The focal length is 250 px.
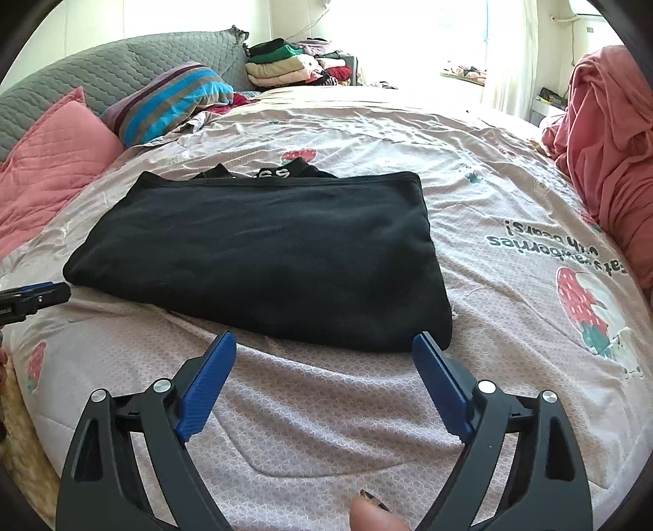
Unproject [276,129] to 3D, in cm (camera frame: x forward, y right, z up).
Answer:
(50.7, -11.0, 31.9)

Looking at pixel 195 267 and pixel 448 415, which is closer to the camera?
pixel 448 415

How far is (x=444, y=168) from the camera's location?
0.349 meters

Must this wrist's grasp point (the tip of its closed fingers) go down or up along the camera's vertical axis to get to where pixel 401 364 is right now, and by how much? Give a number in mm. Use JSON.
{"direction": "down", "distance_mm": 20}

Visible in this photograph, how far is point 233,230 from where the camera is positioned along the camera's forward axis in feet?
0.721

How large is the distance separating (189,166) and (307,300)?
0.388 m

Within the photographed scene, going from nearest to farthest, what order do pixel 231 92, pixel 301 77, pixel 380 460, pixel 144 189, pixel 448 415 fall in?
pixel 448 415 < pixel 380 460 < pixel 144 189 < pixel 231 92 < pixel 301 77

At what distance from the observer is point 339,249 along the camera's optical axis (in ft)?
0.631

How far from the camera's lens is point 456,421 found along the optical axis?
0.061 m

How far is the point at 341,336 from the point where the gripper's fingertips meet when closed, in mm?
21

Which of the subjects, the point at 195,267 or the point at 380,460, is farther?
the point at 195,267

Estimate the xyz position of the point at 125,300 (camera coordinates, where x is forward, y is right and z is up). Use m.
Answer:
(0.175, -0.183, -0.030)

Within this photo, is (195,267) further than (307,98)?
No

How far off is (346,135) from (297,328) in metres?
0.438

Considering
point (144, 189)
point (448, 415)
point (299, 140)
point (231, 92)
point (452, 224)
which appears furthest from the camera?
point (231, 92)

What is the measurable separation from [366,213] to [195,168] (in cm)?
33.4

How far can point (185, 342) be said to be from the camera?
152 millimetres

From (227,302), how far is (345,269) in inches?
3.39

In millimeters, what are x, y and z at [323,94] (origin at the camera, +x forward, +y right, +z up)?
(1038, -6, 874)

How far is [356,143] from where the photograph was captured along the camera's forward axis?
0.426 m

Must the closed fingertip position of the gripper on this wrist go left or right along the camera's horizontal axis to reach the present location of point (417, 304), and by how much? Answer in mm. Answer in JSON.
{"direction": "right", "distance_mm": 61}

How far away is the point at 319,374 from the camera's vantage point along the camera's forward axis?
0.129 m

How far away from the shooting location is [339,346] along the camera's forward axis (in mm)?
146

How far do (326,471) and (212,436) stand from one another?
6.5 centimetres

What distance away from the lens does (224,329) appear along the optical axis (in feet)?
0.519

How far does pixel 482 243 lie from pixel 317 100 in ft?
3.186

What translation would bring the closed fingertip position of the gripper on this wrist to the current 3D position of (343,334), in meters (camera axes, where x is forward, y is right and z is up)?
(0.019, 0.010, -0.004)
